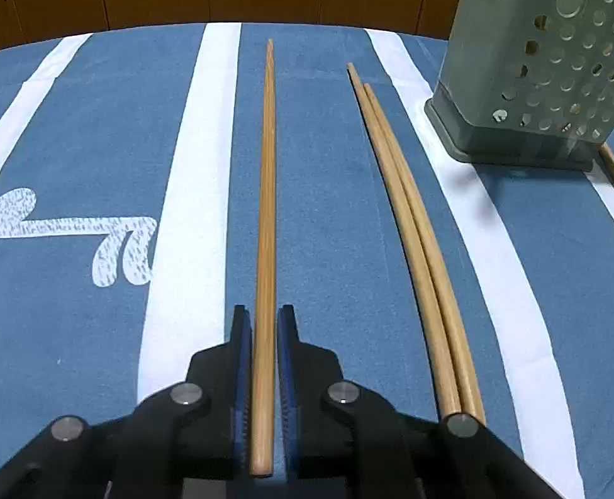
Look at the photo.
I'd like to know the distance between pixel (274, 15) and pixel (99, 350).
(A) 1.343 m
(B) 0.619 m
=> (A)
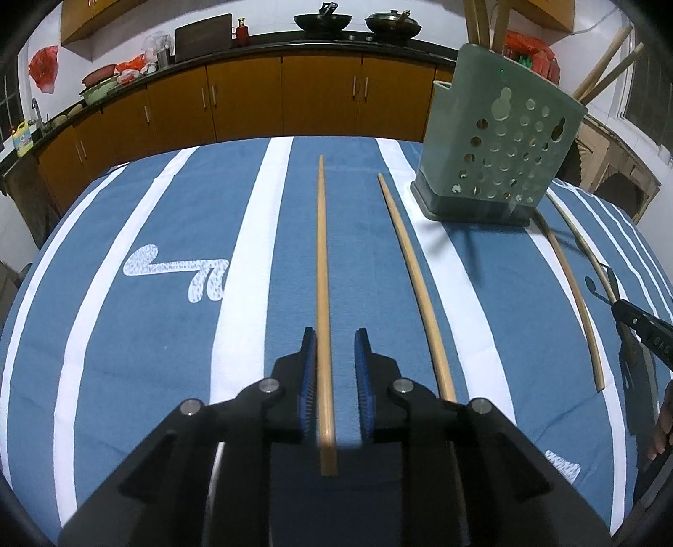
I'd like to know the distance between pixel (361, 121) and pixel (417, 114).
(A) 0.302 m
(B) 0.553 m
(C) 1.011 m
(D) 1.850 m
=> (A)
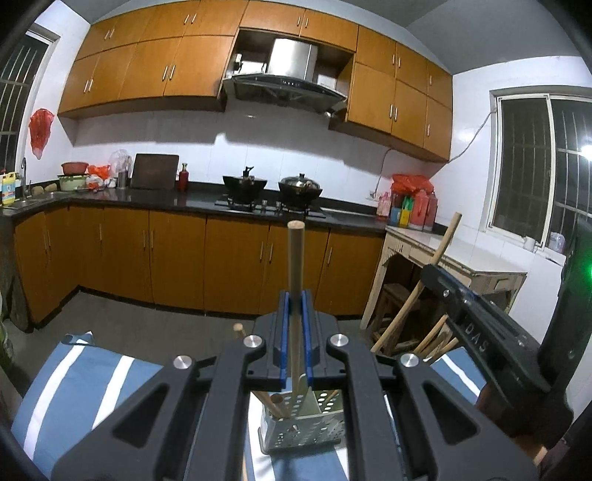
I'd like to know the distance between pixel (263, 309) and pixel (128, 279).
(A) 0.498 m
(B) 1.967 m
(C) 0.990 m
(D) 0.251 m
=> (C)
